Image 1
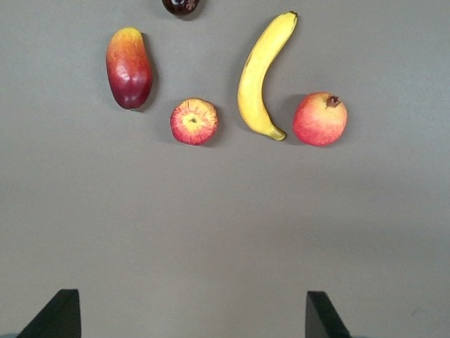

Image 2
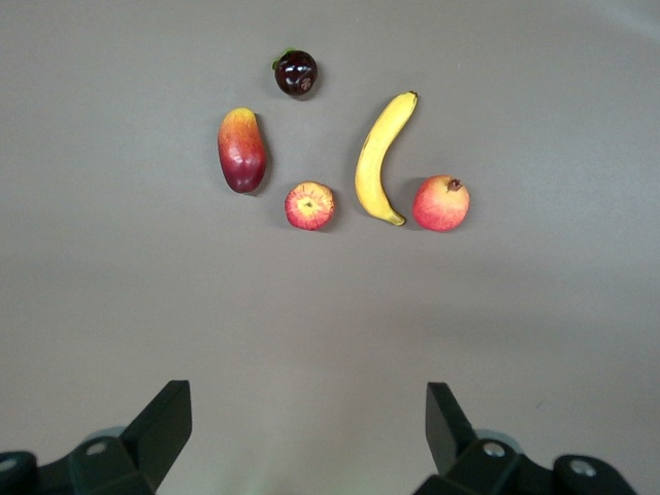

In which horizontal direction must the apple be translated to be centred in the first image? left
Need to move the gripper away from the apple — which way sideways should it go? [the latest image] left
